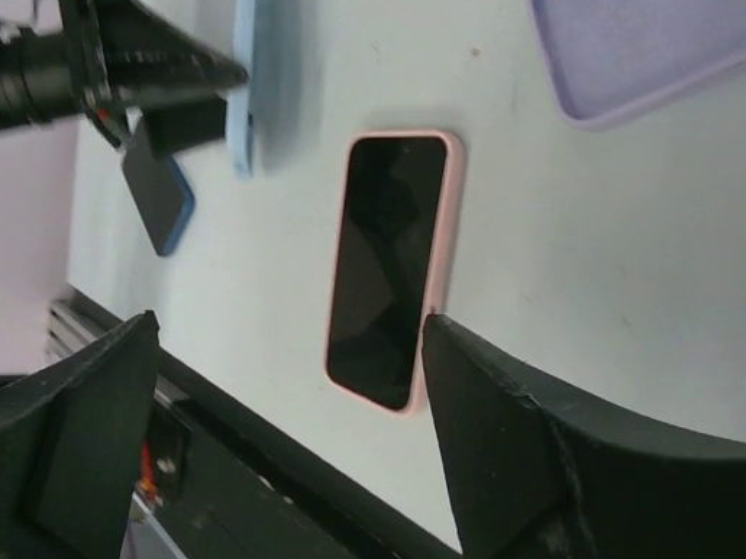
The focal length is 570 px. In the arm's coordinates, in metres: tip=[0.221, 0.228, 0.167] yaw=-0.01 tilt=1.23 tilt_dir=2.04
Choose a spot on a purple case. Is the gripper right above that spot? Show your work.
Purple case: at (643, 16)
Going straight down, the gripper lands at: (572, 322)
Gap right in the picture ~ 0.039 m
Gap up in the picture ~ 0.118 m
Picture right, in the arm's axes = (cos(yaw), sin(yaw)) = (cos(-0.01), sin(-0.01)) = (1.000, -0.010)
Picture up, in the arm's axes = (-sin(yaw), cos(yaw)) = (0.010, 1.000)
Move = gap right * picture right + gap up * picture up = 0.039 * (1.000, -0.010) + 0.118 * (0.010, 1.000) = (0.040, 0.118) m
Target = tip + move = (0.221, 0.228) + (0.040, 0.118) = (0.261, 0.346) m
Distance to move = sqrt(0.040**2 + 0.118**2) = 0.125 m
Lined up (within 0.02 m)? 0.125 >= 0.02, so no
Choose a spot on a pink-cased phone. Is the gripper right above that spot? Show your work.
Pink-cased phone: at (454, 171)
Going straight down, the gripper lands at: (572, 322)
Gap right in the picture ~ -0.049 m
Gap up in the picture ~ 0.075 m
Picture right, in the arm's axes = (cos(yaw), sin(yaw)) = (cos(-0.01), sin(-0.01)) = (1.000, -0.010)
Picture up, in the arm's axes = (-sin(yaw), cos(yaw)) = (0.010, 1.000)
Move = gap right * picture right + gap up * picture up = -0.049 * (1.000, -0.010) + 0.075 * (0.010, 1.000) = (-0.048, 0.075) m
Target = tip + move = (0.221, 0.228) + (-0.048, 0.075) = (0.173, 0.303) m
Distance to move = sqrt((-0.048)**2 + 0.075**2) = 0.089 m
Lined up (within 0.02 m)? 0.089 >= 0.02, so no
